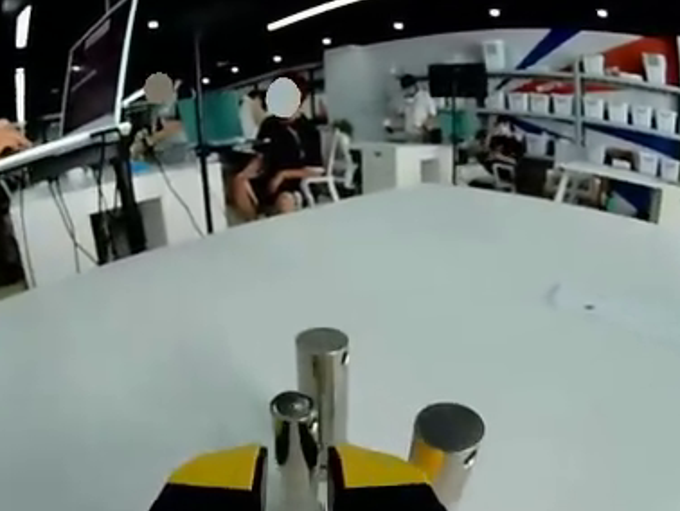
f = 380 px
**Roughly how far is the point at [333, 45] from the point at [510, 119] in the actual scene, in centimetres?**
Approx. 295.1 cm.

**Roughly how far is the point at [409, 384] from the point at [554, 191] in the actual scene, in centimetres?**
Approx. 417.1 cm.

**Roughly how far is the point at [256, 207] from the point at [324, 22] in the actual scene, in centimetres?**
Approx. 445.8 cm.

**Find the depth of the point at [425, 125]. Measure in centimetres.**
Approx. 432.1 cm.

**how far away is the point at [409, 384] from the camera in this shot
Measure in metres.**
Approx. 0.205 m.

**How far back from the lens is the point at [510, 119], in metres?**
Approx. 4.553 m.

